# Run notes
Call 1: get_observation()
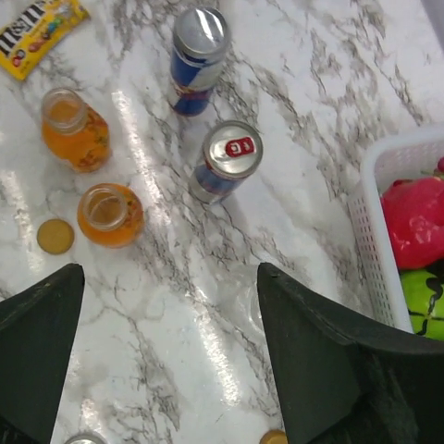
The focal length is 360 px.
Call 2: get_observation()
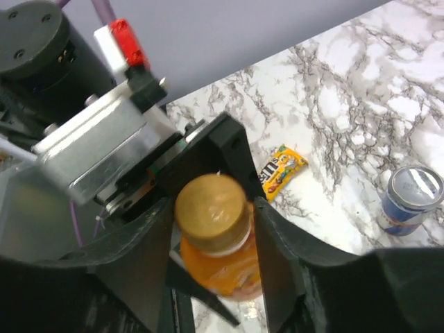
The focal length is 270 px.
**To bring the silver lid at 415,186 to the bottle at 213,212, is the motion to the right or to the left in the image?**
left

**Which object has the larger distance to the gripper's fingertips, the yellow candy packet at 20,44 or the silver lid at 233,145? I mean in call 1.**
the yellow candy packet

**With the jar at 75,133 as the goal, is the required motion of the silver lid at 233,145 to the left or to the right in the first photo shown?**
left

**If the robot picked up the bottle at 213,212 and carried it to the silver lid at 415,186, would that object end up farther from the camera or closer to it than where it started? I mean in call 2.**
farther

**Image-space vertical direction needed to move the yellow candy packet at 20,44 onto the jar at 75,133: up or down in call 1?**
down

